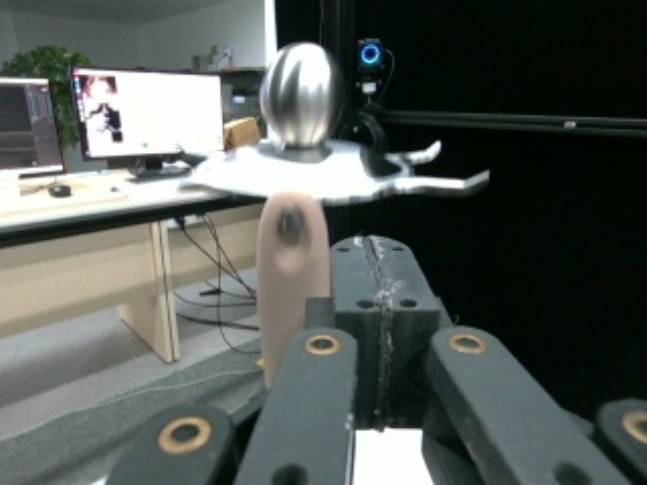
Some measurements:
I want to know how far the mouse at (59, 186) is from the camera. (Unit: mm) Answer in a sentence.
The depth of the mouse at (59, 186) is 1476 millimeters.
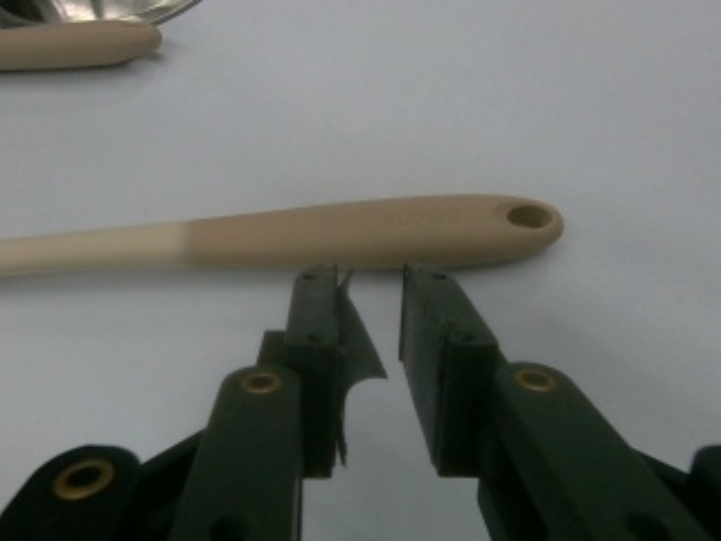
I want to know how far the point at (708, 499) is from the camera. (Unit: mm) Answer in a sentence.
The depth of the point at (708, 499) is 59 millimeters.
